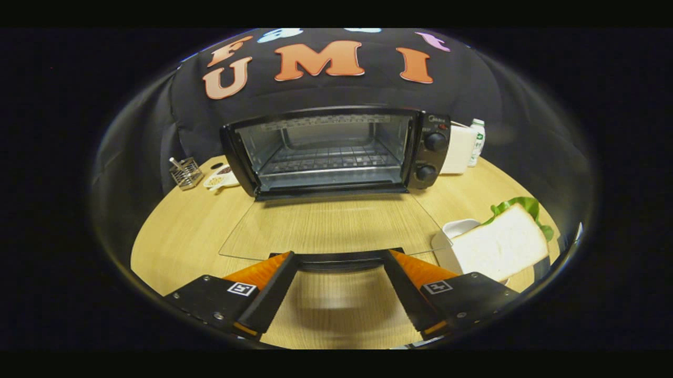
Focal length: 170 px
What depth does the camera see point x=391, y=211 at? 11.6 inches
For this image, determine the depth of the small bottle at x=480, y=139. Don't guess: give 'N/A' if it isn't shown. 14.0 inches
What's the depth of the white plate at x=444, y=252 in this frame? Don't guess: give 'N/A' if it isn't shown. 7.0 inches
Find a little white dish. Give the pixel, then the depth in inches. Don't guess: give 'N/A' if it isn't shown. x=221, y=178, 16.9 inches
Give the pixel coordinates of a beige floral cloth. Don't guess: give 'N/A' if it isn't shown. N/A
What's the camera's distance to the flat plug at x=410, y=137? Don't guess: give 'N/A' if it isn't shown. N/A
